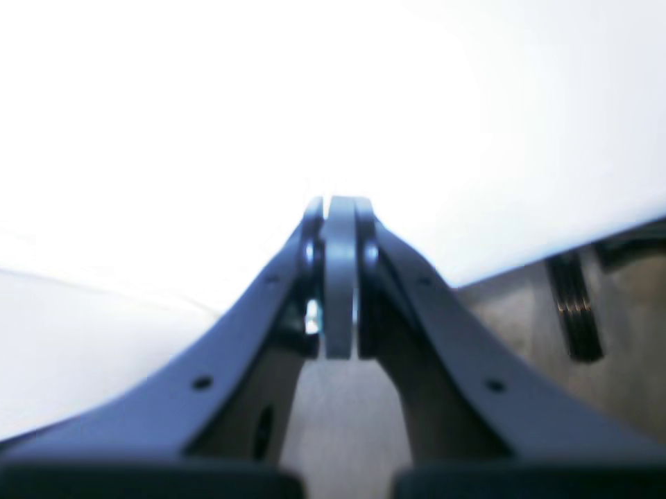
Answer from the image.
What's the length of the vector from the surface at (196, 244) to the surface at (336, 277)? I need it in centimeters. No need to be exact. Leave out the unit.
7

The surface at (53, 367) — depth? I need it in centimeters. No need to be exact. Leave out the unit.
13

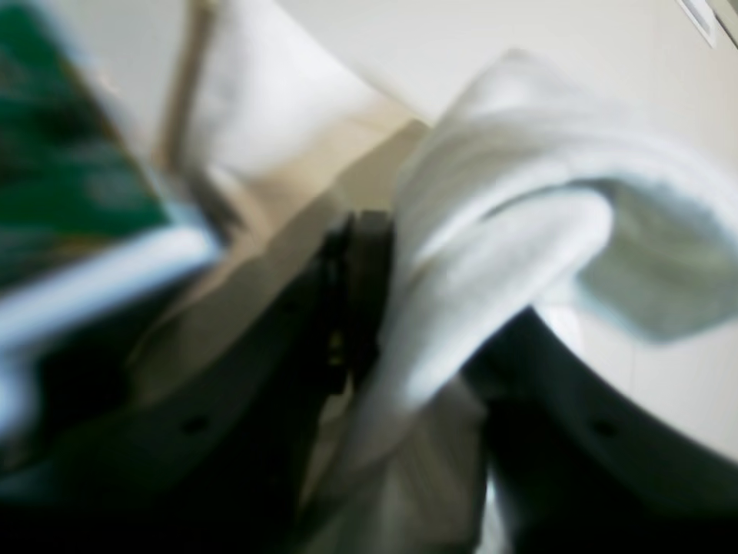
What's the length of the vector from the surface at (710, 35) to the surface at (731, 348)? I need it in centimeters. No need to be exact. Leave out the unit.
36

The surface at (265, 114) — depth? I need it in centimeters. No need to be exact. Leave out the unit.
18

